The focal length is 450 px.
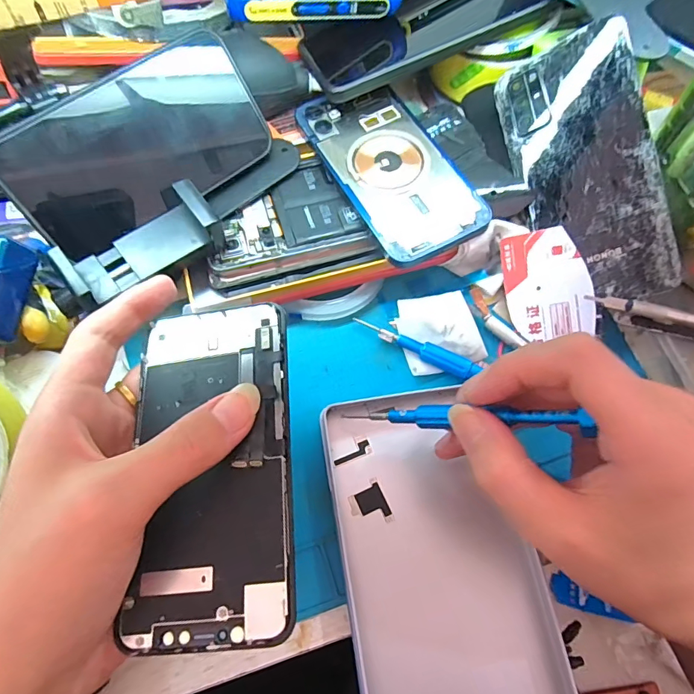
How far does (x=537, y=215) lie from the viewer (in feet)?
0.94

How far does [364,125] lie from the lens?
0.31 meters

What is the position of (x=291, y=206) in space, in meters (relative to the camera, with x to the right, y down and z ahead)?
(-0.036, -0.088, 0.294)

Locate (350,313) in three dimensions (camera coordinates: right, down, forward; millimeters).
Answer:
(2, -20, 287)

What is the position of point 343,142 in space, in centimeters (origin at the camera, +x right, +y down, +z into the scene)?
(-0.3, -13.2, 30.4)

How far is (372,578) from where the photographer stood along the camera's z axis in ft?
0.75

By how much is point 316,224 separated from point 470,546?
0.21m

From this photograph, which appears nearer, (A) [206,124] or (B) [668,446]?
(B) [668,446]

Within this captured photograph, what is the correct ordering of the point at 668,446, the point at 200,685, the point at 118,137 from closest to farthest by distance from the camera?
the point at 668,446
the point at 200,685
the point at 118,137

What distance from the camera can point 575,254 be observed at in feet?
0.90

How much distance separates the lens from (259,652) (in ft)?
0.69

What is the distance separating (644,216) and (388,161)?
15.2 cm

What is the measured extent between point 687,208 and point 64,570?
13.75 inches

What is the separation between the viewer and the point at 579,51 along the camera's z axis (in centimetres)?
27.0

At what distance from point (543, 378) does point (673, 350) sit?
139 millimetres

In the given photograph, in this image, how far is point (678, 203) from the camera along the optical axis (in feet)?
0.90

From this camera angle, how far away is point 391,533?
237mm

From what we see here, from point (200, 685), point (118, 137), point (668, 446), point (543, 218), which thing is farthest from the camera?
point (543, 218)

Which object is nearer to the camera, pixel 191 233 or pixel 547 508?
pixel 547 508

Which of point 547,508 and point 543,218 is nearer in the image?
point 547,508

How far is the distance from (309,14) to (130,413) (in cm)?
26.8

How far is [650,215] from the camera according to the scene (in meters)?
0.26

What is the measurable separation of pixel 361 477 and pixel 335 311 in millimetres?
103
